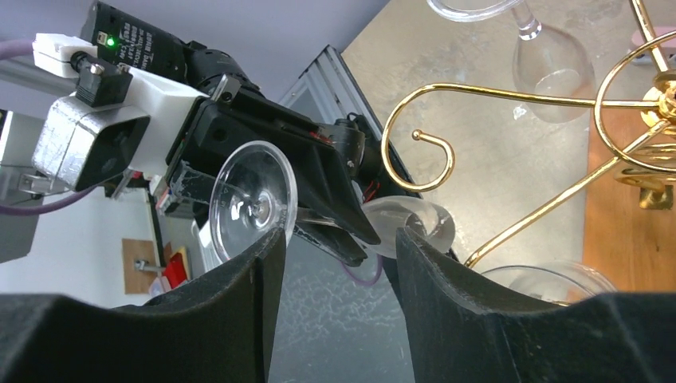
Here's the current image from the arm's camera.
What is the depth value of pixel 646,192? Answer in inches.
14.2 inches
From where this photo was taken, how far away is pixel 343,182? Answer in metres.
0.239 metres
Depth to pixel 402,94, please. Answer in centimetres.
59.6 centimetres
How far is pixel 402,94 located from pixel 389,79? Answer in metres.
0.044 metres
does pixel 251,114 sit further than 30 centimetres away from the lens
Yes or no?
no
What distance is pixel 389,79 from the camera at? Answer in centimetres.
61.8 centimetres
